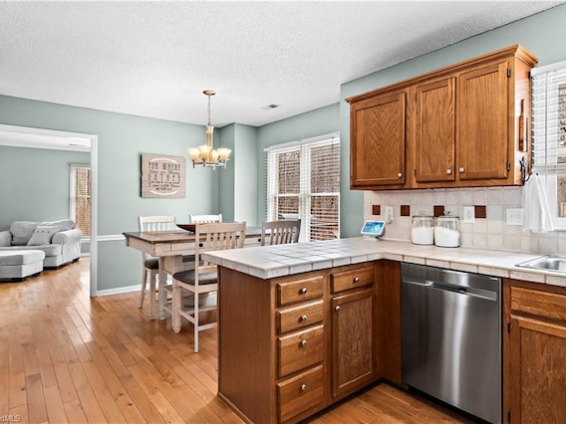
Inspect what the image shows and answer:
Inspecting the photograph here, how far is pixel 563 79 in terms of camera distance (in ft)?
7.07

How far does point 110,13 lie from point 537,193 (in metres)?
2.91

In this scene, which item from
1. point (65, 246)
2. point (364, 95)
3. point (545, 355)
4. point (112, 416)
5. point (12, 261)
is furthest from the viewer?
point (65, 246)

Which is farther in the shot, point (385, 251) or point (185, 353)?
point (185, 353)

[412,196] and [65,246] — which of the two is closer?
[412,196]

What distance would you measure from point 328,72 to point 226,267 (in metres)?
2.20

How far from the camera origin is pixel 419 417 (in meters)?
2.08

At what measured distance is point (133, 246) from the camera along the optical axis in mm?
3839

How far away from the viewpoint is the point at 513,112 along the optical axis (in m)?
2.06

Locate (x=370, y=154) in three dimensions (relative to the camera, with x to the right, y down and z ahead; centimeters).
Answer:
(70, -46, 288)

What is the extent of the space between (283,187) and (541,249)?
3552 millimetres

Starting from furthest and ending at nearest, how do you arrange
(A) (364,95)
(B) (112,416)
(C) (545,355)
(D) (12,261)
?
(D) (12,261) > (A) (364,95) > (B) (112,416) > (C) (545,355)

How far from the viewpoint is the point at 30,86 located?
155 inches

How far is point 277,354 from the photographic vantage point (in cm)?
188

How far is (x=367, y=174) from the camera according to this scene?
291cm

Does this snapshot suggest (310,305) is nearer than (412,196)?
Yes

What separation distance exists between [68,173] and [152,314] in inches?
230

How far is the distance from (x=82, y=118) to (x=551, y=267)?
16.9 feet

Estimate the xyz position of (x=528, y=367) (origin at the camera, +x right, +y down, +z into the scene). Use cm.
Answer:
(121, 76, 174)

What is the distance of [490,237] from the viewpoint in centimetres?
246

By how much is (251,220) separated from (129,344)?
2.86 meters

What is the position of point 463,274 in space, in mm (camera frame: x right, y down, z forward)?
(996, 343, 1966)

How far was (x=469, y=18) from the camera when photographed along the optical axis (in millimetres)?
2377
